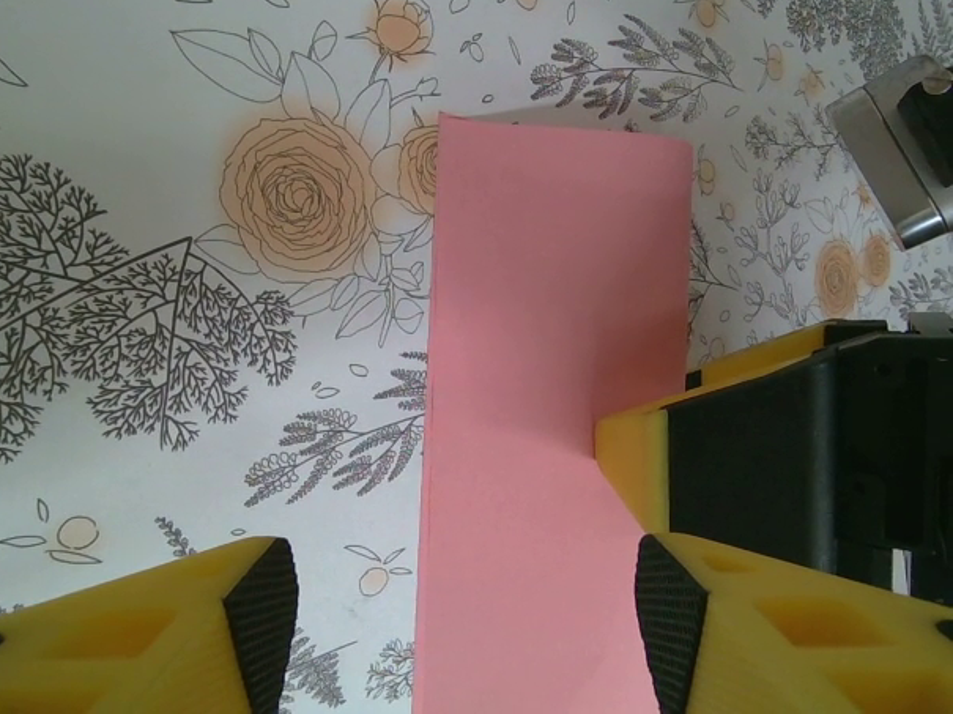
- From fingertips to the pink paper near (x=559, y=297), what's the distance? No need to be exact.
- 4 inches.
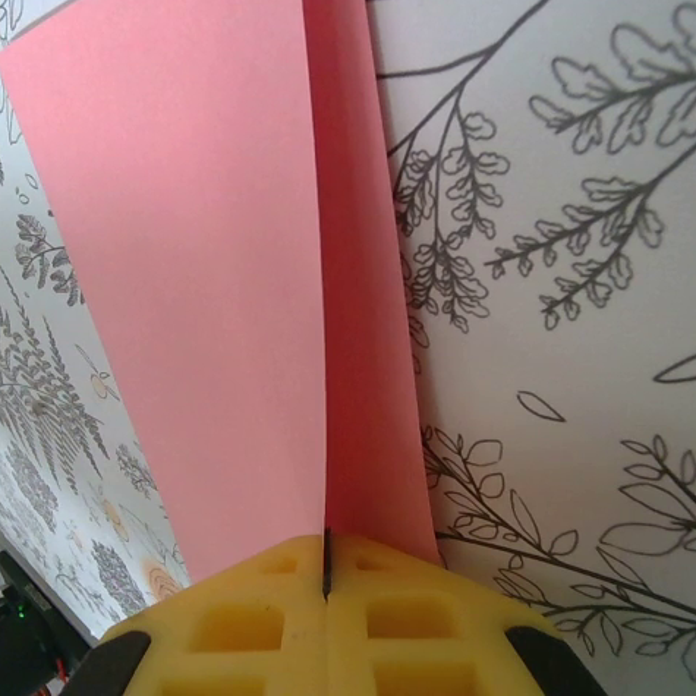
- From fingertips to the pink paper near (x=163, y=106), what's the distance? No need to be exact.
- 3 inches.
